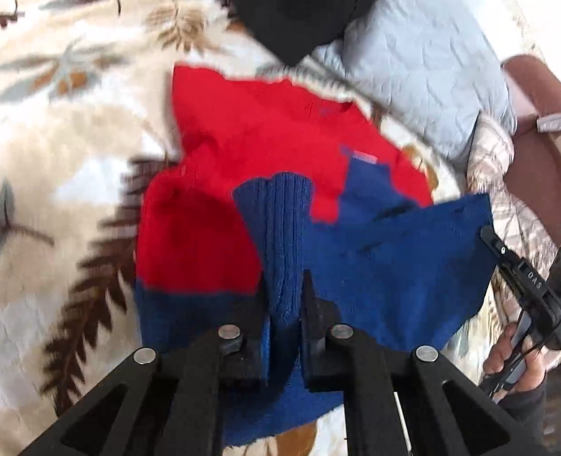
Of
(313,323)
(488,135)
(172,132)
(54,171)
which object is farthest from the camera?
(488,135)

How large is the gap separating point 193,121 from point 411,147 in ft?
1.518

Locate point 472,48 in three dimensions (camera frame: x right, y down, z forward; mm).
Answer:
(450, -407, 424)

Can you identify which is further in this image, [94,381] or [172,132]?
[172,132]

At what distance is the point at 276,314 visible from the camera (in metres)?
0.096

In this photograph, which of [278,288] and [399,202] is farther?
[399,202]

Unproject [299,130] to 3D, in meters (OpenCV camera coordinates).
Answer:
(0.017, -0.091, 0.246)

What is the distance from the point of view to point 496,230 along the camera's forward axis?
49.9 centimetres

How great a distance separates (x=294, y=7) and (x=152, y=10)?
0.714 feet

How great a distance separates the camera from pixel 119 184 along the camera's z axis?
0.574ft

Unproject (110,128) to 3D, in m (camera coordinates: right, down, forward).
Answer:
(-0.136, -0.076, 0.179)

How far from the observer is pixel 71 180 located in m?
0.146

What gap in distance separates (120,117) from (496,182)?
0.809 meters

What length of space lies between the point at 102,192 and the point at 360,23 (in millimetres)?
497

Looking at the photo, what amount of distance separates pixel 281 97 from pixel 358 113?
140 mm

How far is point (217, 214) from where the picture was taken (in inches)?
7.46

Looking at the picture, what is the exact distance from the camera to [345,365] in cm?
7.1

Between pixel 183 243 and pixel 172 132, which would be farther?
pixel 172 132

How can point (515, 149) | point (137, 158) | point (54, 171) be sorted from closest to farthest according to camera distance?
1. point (54, 171)
2. point (137, 158)
3. point (515, 149)

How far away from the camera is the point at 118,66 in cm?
20.4

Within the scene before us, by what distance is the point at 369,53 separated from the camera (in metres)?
0.398

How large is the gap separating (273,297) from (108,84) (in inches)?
9.12

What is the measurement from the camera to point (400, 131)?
0.507m
